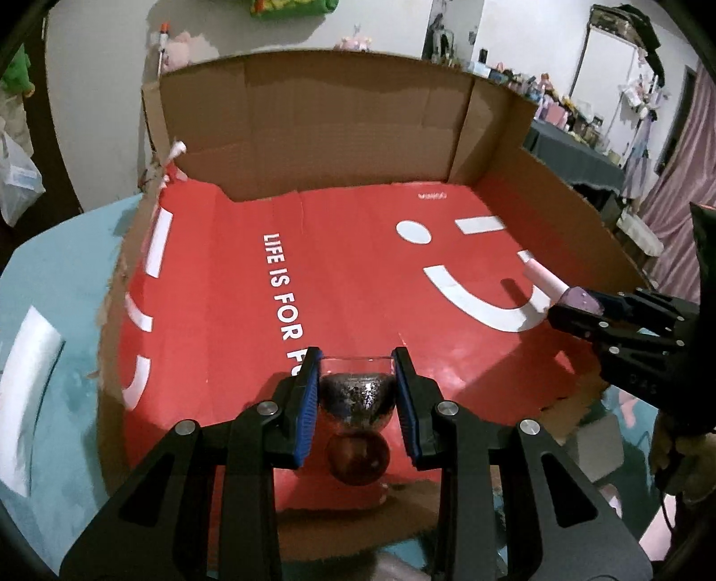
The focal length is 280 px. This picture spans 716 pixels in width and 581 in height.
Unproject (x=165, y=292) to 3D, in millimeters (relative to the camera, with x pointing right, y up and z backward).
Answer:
(-110, -5, -132)

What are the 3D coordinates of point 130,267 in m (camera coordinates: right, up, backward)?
(-0.112, 0.009, -0.104)

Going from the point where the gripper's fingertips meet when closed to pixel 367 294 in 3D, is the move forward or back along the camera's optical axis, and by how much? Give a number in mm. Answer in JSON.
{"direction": "forward", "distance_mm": 55}

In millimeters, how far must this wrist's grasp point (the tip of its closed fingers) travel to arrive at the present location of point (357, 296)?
60

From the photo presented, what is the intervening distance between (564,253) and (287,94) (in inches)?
11.74

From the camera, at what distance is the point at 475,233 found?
252 millimetres

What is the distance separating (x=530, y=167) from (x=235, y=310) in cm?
31.8

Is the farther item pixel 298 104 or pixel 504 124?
pixel 504 124

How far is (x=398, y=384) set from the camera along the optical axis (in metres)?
0.09

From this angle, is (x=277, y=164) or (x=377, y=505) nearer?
(x=377, y=505)

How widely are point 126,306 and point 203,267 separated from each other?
71mm

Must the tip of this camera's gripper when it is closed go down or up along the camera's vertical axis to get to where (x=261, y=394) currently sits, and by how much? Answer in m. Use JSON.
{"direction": "down", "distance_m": 0.024}

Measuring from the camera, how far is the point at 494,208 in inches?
11.26

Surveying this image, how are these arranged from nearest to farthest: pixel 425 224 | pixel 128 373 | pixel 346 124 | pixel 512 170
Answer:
pixel 128 373, pixel 346 124, pixel 425 224, pixel 512 170

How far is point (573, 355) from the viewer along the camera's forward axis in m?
0.17

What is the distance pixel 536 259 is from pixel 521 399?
16.0 centimetres

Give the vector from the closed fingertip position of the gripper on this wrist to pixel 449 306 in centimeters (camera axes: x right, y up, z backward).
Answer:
(6.6, 2.0, -5.7)

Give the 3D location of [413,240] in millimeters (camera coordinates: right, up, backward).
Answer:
(49, 38, -229)

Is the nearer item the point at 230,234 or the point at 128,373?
the point at 128,373

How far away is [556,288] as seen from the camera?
170mm

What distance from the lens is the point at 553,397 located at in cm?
14.3

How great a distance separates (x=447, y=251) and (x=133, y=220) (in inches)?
9.13

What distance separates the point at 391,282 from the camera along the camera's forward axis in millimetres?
195

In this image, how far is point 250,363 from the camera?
0.474 ft

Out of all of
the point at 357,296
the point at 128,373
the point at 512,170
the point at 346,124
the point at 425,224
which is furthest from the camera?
the point at 512,170

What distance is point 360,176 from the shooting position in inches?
10.39

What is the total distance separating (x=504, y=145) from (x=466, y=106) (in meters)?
0.08
